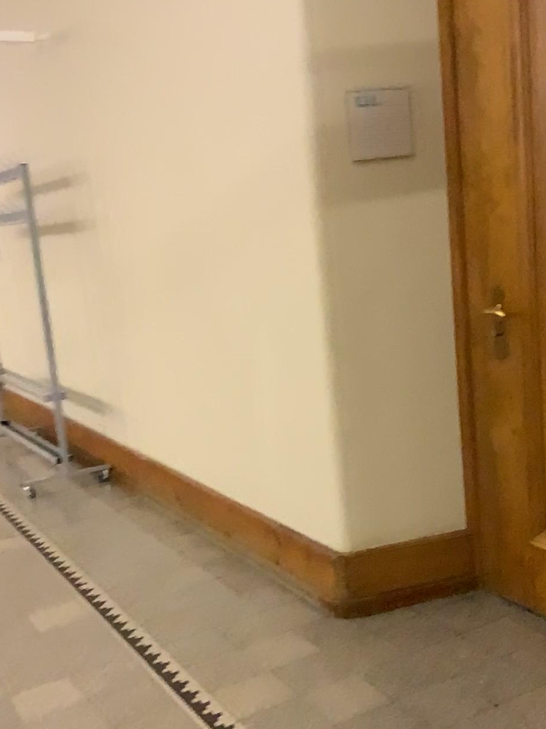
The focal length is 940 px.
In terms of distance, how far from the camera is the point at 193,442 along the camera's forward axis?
4.18m

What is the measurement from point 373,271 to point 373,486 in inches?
28.9

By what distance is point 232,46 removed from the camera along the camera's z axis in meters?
3.30

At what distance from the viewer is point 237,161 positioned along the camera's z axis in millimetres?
3392

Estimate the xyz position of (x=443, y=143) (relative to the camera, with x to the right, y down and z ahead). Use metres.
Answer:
(0.57, -0.73, 3.11)

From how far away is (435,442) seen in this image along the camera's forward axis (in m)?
3.22

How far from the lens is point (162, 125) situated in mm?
3896

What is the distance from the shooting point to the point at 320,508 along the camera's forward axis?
3.20 meters

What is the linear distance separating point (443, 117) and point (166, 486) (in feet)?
7.56

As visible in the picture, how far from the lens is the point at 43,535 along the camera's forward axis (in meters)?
4.45

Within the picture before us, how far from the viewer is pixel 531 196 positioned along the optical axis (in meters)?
2.77

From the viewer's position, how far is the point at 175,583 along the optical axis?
3706 mm

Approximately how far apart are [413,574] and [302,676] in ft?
1.98

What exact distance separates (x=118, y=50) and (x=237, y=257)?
132 centimetres

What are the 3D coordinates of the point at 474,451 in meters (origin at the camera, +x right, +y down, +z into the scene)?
(0.70, 0.30, 3.21)

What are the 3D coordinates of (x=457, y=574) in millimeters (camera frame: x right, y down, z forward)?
(654, 748, 3279)

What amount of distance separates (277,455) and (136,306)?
4.62 feet
